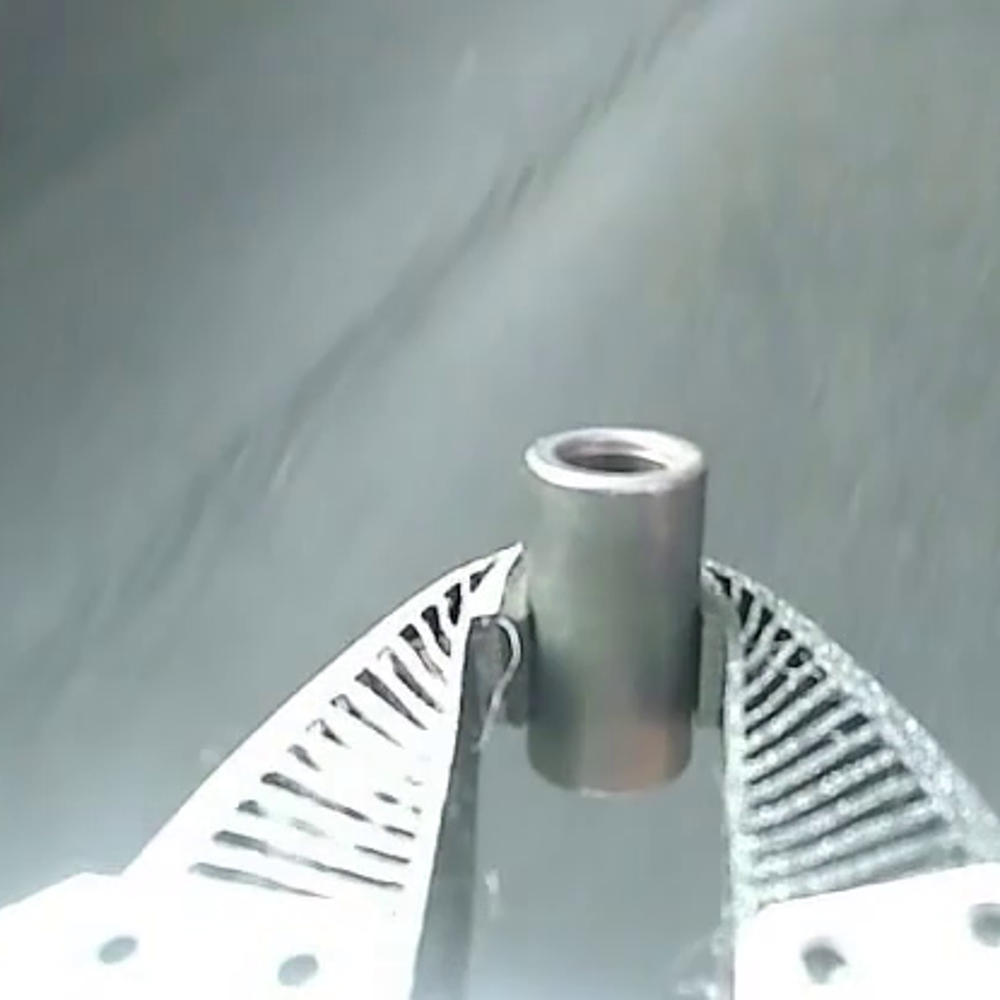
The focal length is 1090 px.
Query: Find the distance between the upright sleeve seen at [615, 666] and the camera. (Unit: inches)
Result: Around 4.7 inches
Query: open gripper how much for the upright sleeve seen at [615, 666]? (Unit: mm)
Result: Around 20 millimetres
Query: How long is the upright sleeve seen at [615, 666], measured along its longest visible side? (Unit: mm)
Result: Around 41 millimetres
